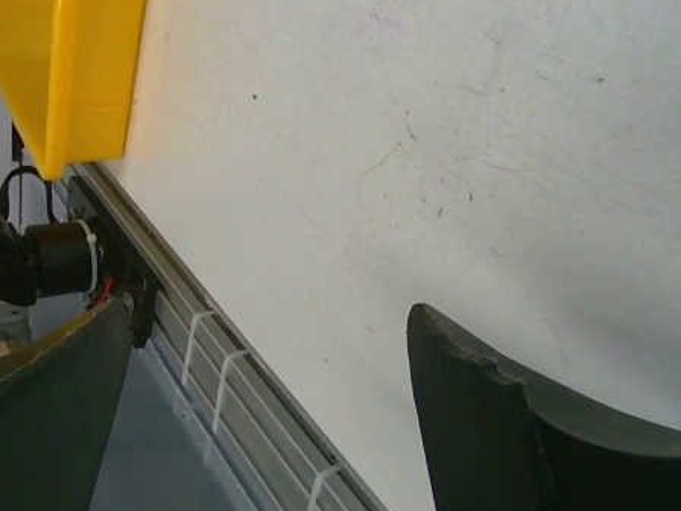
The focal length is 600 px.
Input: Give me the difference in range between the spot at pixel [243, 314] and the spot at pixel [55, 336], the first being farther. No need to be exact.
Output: Looks like 23 cm.
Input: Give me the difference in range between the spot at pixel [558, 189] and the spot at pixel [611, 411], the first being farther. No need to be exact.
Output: Looks like 10 cm.
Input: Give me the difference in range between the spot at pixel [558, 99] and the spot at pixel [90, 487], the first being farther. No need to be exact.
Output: Looks like 7 cm.
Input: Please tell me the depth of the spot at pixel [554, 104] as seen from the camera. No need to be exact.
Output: It's 19 cm away.
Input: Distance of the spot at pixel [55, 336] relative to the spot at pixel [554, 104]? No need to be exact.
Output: Best guess: 16 cm.
